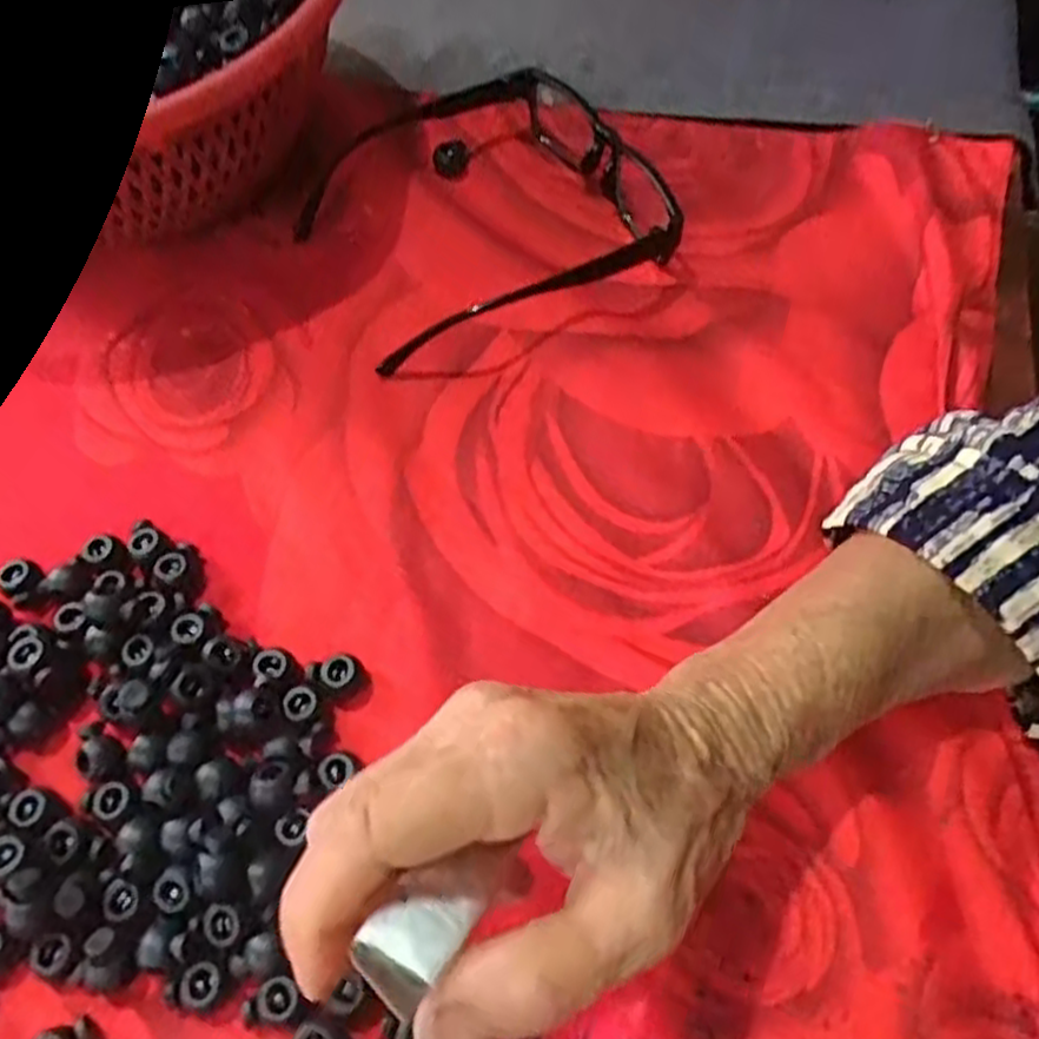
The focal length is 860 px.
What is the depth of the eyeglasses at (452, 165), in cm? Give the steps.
Opposite edges: (295, 241), (601, 116)
Physical span ≈ 15.4 cm
Apparent span = sqrt((601 - 295)^2 + (241 - 116)^2) = 331 px
Depth = focal length * physical span / apparent span = 860 * 15.4 / 331 = 40.0 cm
